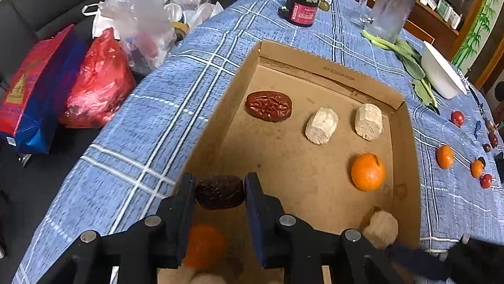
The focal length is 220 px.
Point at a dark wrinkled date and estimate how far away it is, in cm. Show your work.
Location: (219, 192)
Endpoints: (218, 175), (221, 210)
Apparent size = sqrt((221 - 218)^2 + (210 - 175)^2) = 35 px
Real size: about 2.0 cm
Depth = focal length * real size / apparent size = 220 * 2.0 / 35 = 12.6 cm
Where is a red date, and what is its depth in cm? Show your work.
Location: (268, 105)
Endpoints: (245, 106), (292, 106)
Apparent size = 292 - 245 = 47 px
Real size: about 4.4 cm
Depth = focal length * real size / apparent size = 220 * 4.4 / 47 = 20.6 cm
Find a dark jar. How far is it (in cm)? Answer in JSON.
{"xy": [302, 5], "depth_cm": 30.5}
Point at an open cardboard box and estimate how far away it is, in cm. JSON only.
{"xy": [334, 69], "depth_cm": 22.1}
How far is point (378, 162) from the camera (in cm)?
15.3
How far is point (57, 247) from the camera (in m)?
0.115
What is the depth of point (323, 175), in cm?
17.7
